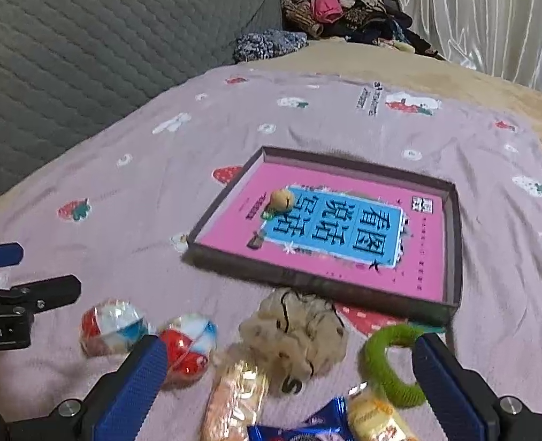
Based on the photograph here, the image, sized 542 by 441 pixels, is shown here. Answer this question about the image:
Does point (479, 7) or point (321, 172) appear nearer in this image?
point (321, 172)

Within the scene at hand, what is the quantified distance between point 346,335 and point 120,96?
32.70 inches

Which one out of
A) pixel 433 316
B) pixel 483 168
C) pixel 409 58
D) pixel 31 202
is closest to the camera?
pixel 433 316

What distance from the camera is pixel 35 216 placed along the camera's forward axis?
436mm

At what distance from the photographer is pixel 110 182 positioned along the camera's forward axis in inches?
19.88

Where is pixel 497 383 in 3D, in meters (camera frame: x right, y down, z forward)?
(0.207, 0.146, 0.220)

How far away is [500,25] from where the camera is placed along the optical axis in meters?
1.647

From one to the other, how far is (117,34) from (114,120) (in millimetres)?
248

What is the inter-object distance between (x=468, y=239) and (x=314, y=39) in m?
1.579

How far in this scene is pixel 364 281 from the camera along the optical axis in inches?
13.36

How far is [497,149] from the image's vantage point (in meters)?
0.555

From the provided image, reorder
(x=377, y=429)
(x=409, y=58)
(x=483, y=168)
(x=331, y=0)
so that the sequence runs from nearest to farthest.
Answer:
1. (x=377, y=429)
2. (x=483, y=168)
3. (x=409, y=58)
4. (x=331, y=0)

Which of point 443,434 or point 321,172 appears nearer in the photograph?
point 443,434

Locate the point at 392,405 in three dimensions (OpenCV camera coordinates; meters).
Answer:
(0.098, 0.150, 0.223)

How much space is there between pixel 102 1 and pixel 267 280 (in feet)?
2.762

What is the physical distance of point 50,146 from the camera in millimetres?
617

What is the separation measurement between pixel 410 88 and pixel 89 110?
2.955ft

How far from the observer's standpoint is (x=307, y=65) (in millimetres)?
1070

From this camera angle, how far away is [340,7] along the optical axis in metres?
1.509

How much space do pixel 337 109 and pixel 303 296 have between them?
487 millimetres

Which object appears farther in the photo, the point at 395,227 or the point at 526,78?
the point at 526,78

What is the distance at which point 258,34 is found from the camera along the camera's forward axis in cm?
127.9

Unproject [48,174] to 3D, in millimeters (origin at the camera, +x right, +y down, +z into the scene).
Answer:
(-431, -97, 529)
